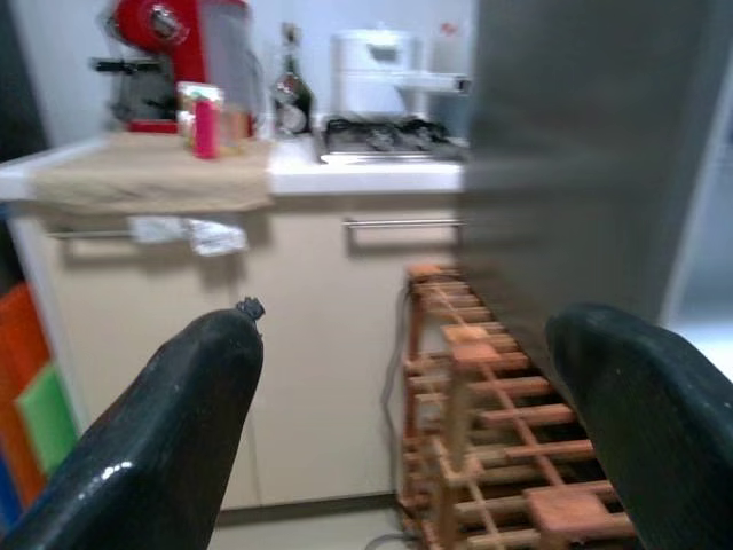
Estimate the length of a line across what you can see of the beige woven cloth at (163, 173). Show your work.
Real span ~ 31.6 cm
Edge pixels: (36, 173), (267, 173)
Apparent span = 267 - 36 = 231 px
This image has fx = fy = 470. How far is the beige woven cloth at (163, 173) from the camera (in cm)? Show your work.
Depth = focal length * real span / apparent span = 470 * 31.6 / 231 = 64.3 cm
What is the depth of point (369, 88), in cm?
92.7
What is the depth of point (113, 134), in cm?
95.1
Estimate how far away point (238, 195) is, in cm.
66.4
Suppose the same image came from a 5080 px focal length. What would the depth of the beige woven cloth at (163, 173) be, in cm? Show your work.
Depth = focal length * real span / apparent span = 5080 * 31.6 / 231 = 694.9 cm
